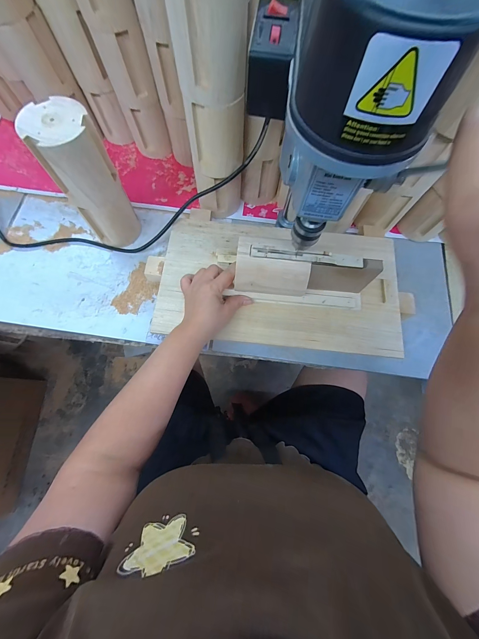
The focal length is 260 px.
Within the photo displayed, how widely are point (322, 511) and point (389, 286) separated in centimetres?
34.3

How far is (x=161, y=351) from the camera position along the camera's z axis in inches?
13.07

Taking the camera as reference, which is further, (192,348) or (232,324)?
(232,324)

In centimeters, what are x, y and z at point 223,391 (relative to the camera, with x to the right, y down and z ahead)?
(-6.7, 29.5, 105.8)

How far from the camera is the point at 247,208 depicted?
504mm

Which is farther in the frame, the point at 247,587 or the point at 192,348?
the point at 192,348

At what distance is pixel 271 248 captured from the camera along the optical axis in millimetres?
342

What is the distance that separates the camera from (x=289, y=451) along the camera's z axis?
0.40 metres

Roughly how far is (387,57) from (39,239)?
556 mm

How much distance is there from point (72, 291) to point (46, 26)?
386 mm

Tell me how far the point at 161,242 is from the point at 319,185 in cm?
33.8

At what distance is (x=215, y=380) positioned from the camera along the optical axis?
1072 mm

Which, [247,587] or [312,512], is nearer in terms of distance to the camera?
[247,587]

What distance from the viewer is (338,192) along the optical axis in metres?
0.21

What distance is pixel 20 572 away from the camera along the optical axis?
172 mm

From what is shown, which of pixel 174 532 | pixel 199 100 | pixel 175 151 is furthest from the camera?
pixel 175 151

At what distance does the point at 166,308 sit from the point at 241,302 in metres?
0.12

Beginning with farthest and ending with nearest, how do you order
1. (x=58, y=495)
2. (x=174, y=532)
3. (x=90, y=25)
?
(x=90, y=25) → (x=58, y=495) → (x=174, y=532)

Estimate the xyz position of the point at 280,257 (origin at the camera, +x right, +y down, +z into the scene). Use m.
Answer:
(0.054, -0.081, 0.338)

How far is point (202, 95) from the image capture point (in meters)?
0.30

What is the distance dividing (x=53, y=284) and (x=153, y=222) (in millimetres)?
207

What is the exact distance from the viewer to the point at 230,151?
366mm

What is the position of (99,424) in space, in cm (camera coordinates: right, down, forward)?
(-15.5, 11.6, 28.5)
